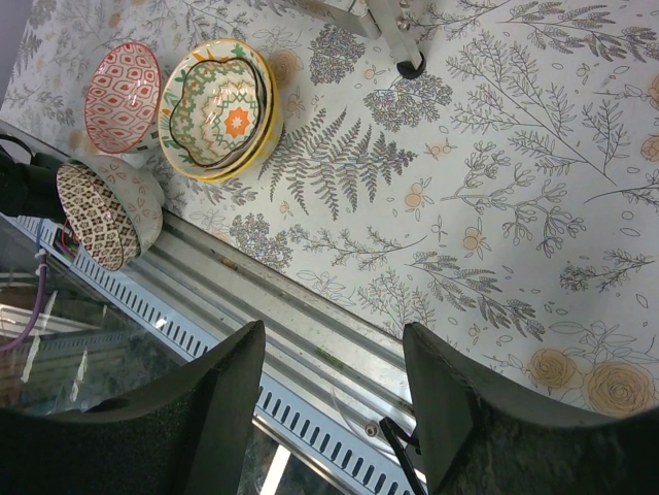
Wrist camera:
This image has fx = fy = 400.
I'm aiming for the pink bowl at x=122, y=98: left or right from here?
Confirmed: left.
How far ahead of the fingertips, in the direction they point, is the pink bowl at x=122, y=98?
33.0 cm along the approach axis.
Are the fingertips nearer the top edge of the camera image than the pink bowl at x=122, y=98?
No.
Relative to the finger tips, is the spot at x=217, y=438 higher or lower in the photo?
The spot at x=217, y=438 is lower in the photo.
